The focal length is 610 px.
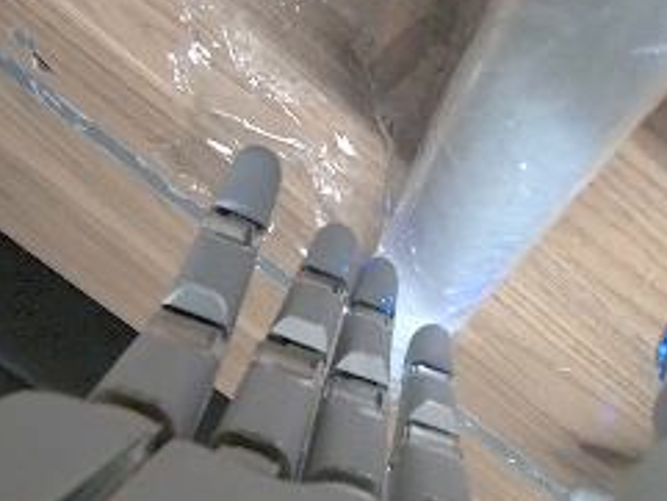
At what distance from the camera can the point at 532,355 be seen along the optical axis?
0.270 metres

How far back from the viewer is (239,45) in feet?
0.807

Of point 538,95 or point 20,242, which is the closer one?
point 538,95

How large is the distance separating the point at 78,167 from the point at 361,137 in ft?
0.758

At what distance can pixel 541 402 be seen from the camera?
0.293m

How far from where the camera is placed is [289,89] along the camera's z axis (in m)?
0.246

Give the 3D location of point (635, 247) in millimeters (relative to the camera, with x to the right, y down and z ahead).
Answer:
(102, -1, 199)

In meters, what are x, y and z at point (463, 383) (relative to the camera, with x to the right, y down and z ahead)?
(0.072, 0.067, 0.322)

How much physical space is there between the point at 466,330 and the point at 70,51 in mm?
221

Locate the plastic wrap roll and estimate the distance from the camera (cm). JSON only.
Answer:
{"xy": [629, 6], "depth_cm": 11.2}

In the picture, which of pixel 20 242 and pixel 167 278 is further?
pixel 20 242

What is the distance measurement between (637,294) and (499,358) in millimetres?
88

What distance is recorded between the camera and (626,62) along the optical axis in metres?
0.119

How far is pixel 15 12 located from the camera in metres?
0.322

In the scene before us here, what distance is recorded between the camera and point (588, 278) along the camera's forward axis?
0.723 feet

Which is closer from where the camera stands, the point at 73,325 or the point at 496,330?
the point at 496,330

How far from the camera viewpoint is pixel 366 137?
0.240m

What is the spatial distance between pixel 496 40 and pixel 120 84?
0.220m
